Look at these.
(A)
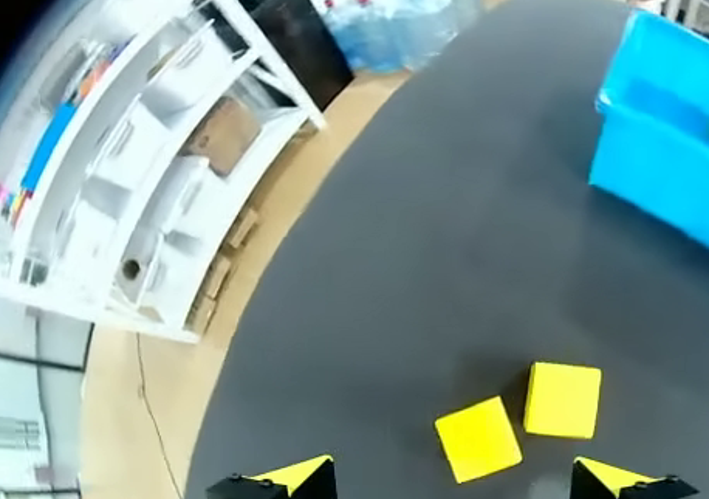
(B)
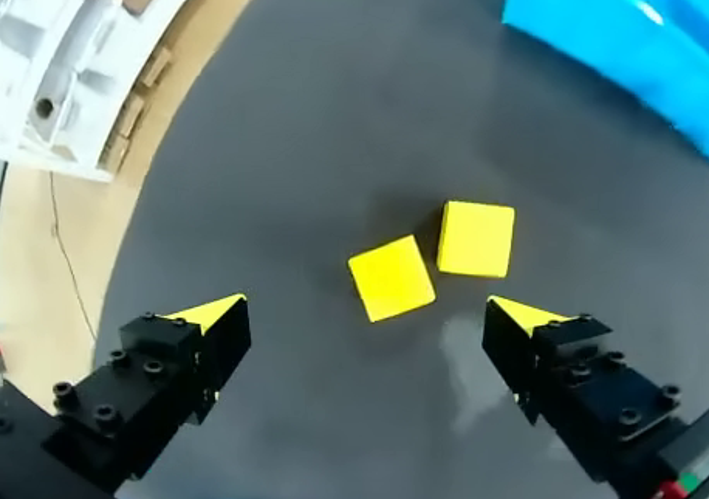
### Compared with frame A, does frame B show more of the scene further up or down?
down

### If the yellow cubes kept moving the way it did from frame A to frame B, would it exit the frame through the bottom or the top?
the top

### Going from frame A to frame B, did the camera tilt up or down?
down

